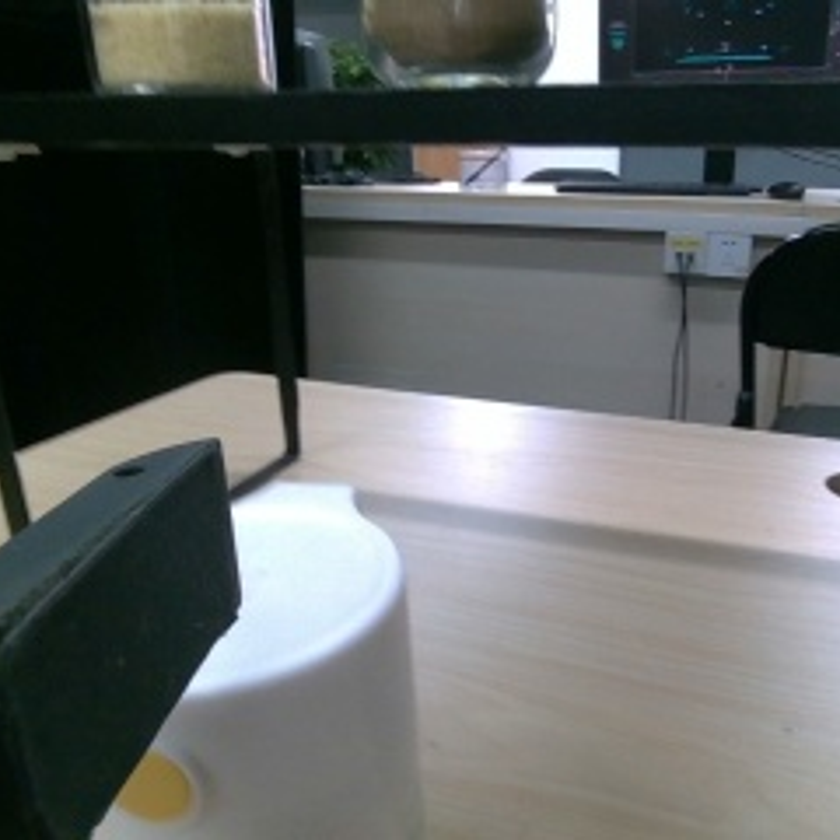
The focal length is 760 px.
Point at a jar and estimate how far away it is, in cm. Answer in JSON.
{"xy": [442, 43], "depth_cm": 21.0}
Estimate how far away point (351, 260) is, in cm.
176.4
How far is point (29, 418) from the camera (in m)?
1.413
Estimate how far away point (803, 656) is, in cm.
31.9
